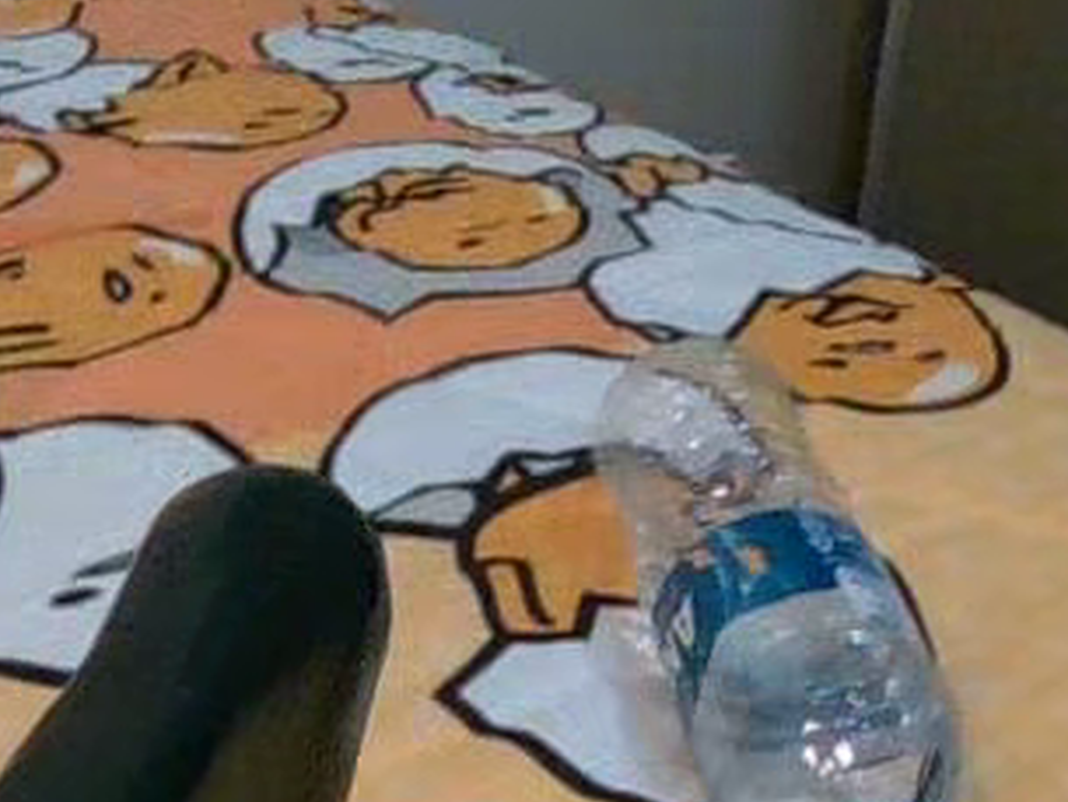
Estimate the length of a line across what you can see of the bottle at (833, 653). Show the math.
True size ~ 6.1 cm
Edges: (676, 702), (920, 627)
Size in the image = sqrt((920 - 676)**2 + (702 - 627)**2) = 255 px
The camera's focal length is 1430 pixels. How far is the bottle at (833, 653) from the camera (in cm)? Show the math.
Depth = focal length * true size / size in the image = 1430 * 6.1 / 255 = 34.2 cm
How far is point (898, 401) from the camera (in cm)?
51.4
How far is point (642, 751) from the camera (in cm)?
34.5
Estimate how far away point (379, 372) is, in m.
0.504
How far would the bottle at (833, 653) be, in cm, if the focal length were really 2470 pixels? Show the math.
Depth = focal length * true size / size in the image = 2470 * 6.1 / 255 = 59.1 cm
